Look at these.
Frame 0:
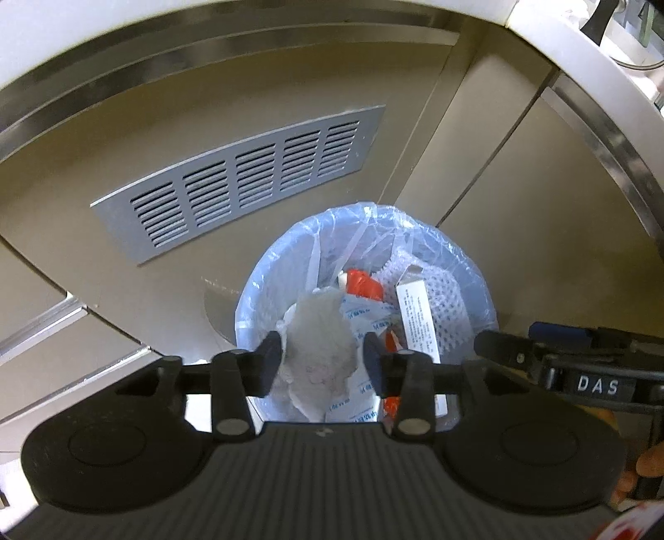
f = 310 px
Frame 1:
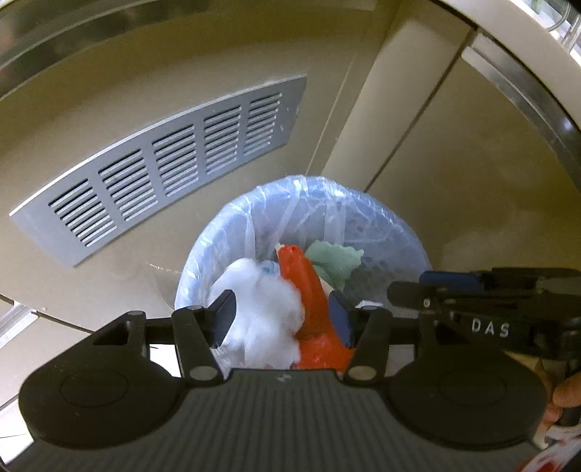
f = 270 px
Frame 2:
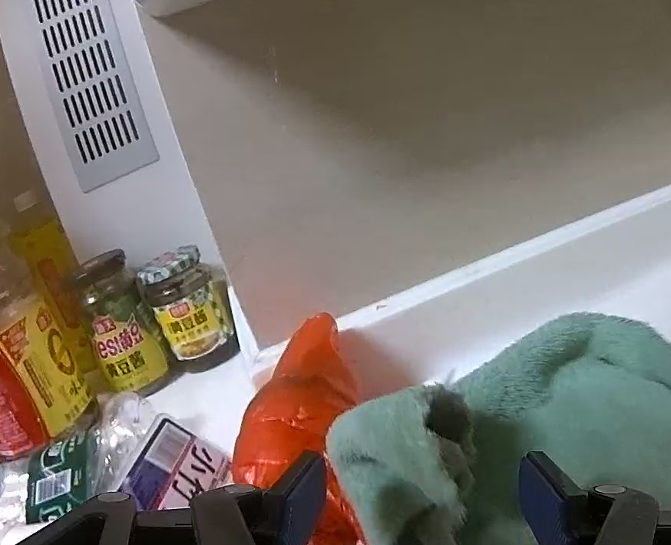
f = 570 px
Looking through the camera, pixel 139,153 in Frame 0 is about 0.141 m away.
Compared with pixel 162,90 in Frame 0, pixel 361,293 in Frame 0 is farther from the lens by 0.187 m.
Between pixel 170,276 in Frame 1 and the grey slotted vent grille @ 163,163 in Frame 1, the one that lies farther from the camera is pixel 170,276 in Frame 1.
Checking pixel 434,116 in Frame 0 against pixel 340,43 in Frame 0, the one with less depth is pixel 340,43 in Frame 0.
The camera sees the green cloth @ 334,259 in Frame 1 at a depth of 0.317 m.
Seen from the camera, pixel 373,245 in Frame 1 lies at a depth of 0.292 m.
